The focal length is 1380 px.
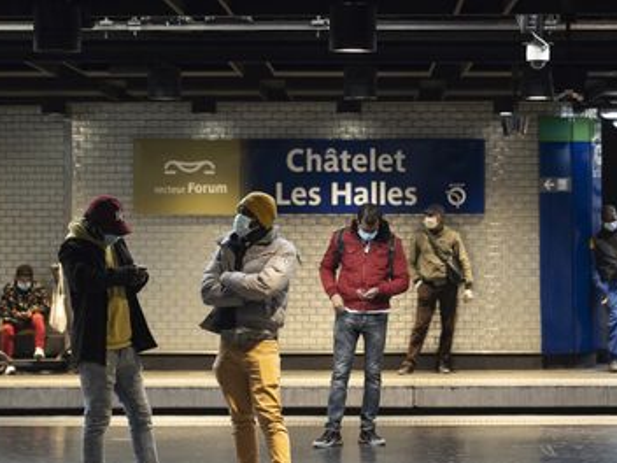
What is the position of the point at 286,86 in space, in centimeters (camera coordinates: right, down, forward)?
(-24, -159, 1518)

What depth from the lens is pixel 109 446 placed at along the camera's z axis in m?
11.0

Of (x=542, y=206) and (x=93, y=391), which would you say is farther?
(x=542, y=206)

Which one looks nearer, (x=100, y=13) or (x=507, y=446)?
(x=100, y=13)

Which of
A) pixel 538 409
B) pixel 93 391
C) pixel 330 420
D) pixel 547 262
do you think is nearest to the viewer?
pixel 93 391

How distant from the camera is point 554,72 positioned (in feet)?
41.3

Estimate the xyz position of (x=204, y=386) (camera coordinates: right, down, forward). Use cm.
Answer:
(-102, 152, 1357)

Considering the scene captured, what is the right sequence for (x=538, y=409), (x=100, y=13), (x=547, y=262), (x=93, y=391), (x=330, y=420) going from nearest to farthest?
(x=100, y=13) → (x=93, y=391) → (x=330, y=420) → (x=538, y=409) → (x=547, y=262)

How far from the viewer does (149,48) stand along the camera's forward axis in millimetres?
11512

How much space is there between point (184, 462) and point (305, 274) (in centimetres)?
607

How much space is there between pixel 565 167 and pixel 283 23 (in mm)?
5553

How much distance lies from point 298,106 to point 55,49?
9.63m

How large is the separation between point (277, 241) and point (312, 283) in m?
8.12

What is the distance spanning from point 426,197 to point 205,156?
8.60ft

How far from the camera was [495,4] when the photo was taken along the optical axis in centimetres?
600

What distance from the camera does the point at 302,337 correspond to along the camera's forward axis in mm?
16060

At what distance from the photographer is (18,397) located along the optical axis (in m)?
13.7

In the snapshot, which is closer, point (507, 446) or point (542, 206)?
point (507, 446)

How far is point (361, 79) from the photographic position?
12.5 meters

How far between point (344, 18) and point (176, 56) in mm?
5170

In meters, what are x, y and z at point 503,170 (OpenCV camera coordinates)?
(2.30, -0.71, 16.11)

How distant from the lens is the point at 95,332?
7.77 m

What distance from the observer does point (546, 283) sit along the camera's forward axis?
15.9m
